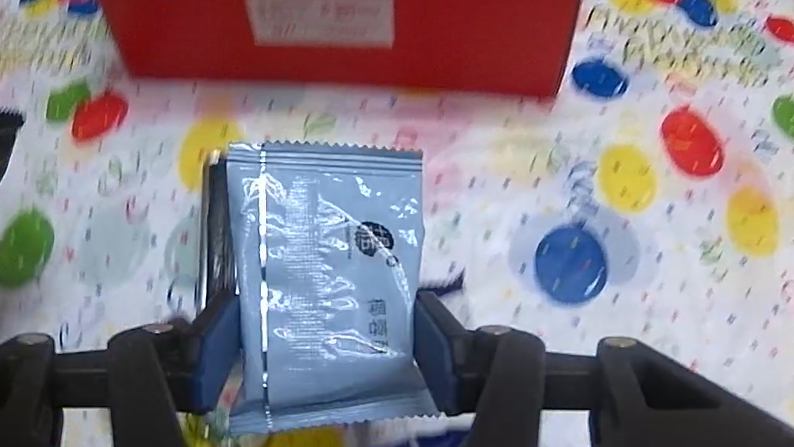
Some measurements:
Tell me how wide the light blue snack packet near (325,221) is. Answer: approx. 4.6 cm
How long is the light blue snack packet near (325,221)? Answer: approx. 7.5 cm
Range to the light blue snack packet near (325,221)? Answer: approx. 15.2 cm
